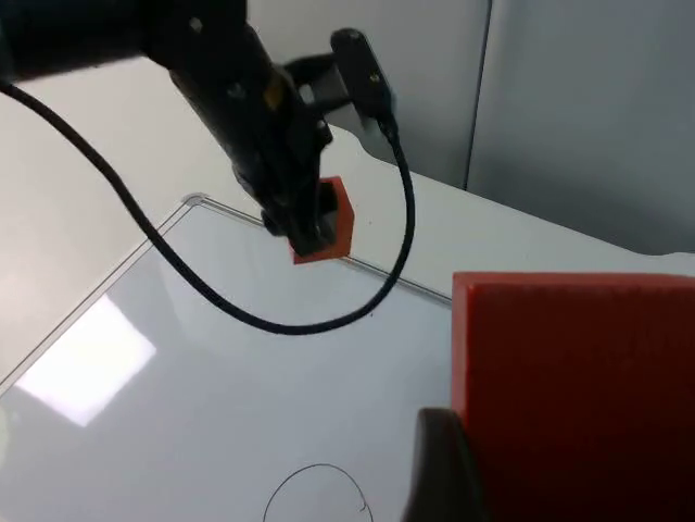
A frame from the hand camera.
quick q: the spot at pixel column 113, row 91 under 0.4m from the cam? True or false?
False
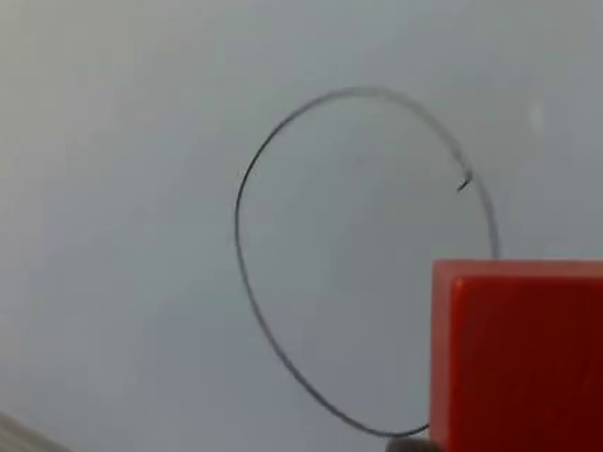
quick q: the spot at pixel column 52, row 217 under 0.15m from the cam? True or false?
False
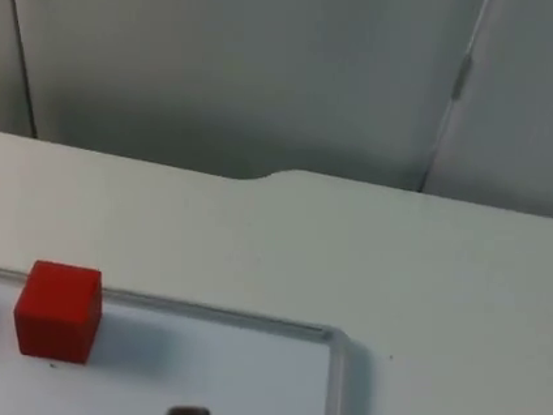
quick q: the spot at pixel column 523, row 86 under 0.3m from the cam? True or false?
False
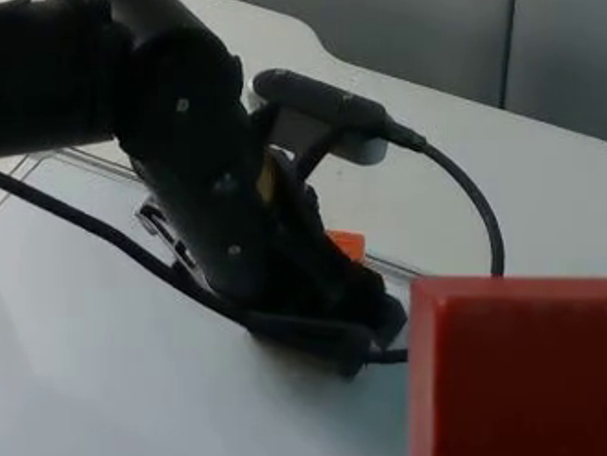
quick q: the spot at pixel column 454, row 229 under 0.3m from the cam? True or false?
False
